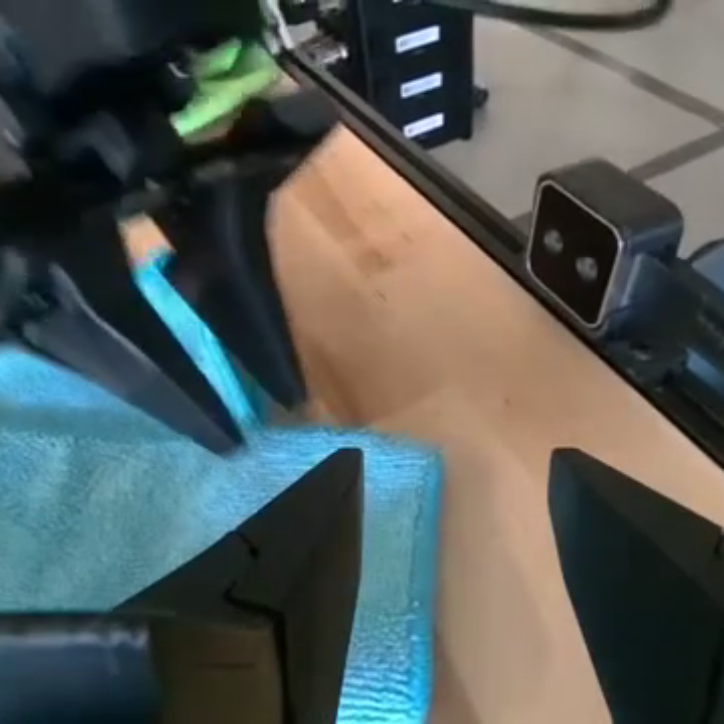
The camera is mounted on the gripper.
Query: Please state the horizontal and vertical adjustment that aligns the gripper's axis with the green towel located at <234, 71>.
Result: left by 2.3 inches, up by 2.8 inches
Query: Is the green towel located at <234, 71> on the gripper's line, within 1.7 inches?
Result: no
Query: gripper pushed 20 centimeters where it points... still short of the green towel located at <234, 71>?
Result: no
